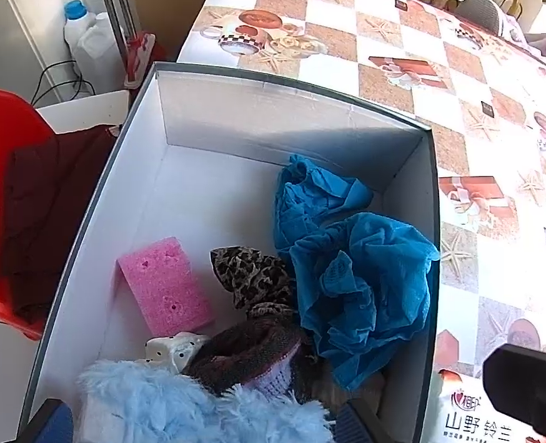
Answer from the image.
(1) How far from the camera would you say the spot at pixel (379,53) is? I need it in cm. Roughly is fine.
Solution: 44 cm
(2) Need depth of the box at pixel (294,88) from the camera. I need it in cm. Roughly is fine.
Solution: 26 cm
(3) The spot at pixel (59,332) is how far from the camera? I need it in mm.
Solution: 172 mm
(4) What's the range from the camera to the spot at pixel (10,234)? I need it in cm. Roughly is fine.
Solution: 50 cm
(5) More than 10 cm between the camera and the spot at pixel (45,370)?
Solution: yes
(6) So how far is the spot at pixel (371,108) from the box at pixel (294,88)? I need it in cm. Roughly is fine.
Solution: 5 cm
